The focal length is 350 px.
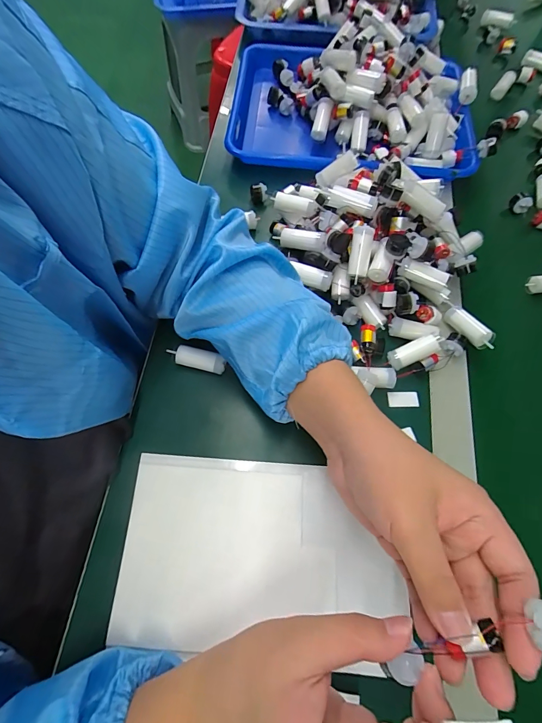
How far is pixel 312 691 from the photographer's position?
178 millimetres

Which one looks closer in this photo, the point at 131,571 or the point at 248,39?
the point at 131,571

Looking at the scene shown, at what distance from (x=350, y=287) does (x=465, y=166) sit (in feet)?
0.853

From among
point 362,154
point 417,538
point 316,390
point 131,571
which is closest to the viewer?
point 417,538

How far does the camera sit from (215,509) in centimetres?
31.3

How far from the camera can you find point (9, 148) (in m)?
0.164

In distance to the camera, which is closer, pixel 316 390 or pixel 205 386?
pixel 316 390

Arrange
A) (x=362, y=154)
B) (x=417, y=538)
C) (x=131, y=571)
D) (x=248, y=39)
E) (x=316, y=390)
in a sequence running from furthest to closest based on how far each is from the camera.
(x=248, y=39)
(x=362, y=154)
(x=131, y=571)
(x=316, y=390)
(x=417, y=538)

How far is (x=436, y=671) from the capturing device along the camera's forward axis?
19.1 centimetres

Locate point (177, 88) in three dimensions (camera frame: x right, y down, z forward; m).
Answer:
(-0.448, -1.302, 1.679)

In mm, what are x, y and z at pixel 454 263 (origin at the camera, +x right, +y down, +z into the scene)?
(202, -108, 388)

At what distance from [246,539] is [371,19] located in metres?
0.758

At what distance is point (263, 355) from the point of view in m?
0.283

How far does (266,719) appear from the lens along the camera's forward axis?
169 mm

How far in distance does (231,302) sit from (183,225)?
6.9 centimetres

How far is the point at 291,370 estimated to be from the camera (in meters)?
0.255

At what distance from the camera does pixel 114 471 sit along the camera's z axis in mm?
323

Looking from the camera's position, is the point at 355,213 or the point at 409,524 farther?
the point at 355,213

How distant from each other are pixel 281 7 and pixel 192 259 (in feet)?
1.912

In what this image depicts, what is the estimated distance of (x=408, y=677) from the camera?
191 mm

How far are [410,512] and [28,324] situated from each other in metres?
0.236

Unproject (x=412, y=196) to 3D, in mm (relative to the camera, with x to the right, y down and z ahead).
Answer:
(146, -170, 365)

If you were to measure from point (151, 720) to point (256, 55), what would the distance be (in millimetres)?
782
